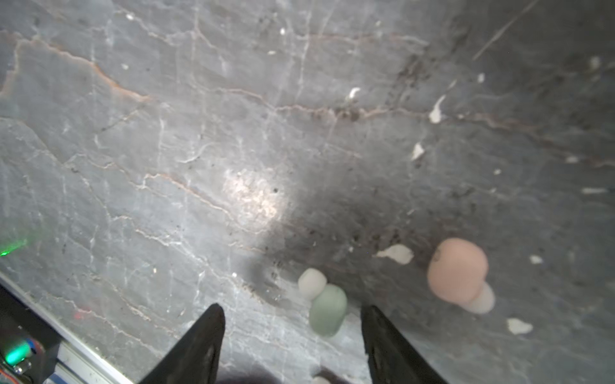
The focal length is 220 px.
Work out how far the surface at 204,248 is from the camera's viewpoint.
I'd say 4.4in.

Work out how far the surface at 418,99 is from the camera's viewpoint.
I'd say 2.9in.

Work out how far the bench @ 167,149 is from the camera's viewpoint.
I'd say 4.1in.

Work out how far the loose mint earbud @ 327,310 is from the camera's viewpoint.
I'd say 3.8in.

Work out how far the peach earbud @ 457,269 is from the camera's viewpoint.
I'd say 2.8in.

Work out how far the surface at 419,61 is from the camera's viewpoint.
I'd say 2.8in.

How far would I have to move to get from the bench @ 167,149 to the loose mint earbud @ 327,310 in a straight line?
Approximately 4.1in.

